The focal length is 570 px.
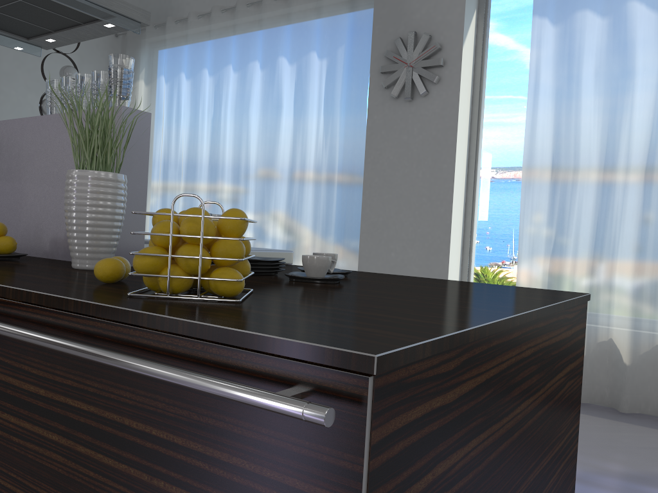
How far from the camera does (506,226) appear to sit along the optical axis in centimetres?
412

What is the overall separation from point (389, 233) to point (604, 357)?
5.51 feet

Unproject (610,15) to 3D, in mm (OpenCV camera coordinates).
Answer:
(1757, -1444, 3553)

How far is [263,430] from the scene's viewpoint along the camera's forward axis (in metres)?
0.66

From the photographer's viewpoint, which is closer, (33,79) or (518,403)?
(518,403)

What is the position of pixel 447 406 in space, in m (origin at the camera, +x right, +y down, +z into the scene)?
(0.16, 0.22, 0.77)

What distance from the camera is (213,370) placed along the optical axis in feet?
2.32

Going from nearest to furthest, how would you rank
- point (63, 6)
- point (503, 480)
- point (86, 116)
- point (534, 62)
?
point (503, 480) < point (86, 116) < point (63, 6) < point (534, 62)

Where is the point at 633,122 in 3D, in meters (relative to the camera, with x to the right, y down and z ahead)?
(1.88, -0.77, 3.52)

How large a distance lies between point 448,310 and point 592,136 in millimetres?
3091

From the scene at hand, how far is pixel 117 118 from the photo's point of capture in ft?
5.19

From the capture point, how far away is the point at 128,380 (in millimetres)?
799

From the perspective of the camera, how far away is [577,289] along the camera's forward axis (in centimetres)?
366

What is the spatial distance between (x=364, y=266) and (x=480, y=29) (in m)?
1.97

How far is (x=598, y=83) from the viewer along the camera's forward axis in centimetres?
359

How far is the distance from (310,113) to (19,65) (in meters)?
2.96

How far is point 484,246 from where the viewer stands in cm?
421

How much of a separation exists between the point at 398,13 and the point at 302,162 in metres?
1.42

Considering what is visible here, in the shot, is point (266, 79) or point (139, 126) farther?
point (266, 79)

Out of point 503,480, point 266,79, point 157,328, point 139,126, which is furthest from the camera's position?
point 266,79

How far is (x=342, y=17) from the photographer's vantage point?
473 centimetres

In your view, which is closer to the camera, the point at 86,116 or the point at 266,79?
the point at 86,116

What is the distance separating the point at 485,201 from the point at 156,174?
347 cm
